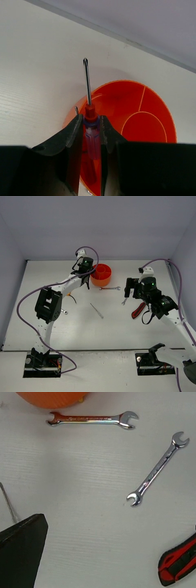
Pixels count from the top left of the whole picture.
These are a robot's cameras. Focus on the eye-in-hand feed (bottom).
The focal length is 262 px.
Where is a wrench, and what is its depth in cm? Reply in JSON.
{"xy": [93, 419], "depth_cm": 41.7}
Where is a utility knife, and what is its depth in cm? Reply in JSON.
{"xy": [183, 556], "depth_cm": 34.4}
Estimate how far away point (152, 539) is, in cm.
36.9
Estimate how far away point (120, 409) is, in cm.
41.7
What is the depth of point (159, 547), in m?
0.366
